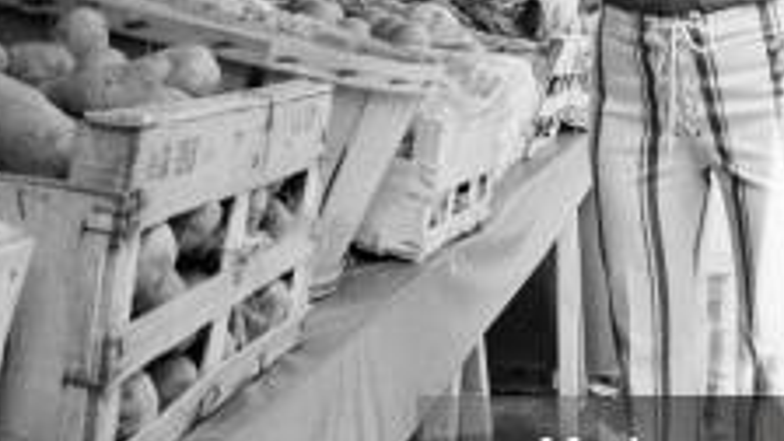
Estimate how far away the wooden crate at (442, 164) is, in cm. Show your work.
Edge pixels: (491, 92), (397, 262)
Real size ≈ 29.7 cm
Apparent size = √((491 − 397)² + (262 − 92)²) = 194 px
Focal length ≈ 1420 px
Distance = focal length × real size ÷ apparent size = 1420 × 29.7 ÷ 194 = 217.4 cm
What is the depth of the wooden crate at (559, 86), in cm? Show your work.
Edge pixels: (594, 20), (532, 152)
Real size ≈ 43.3 cm
Apparent size = √((594 − 532)² + (152 − 20)²) = 146 px
Distance = focal length × real size ÷ apparent size = 1420 × 43.3 ÷ 146 = 421.1 cm
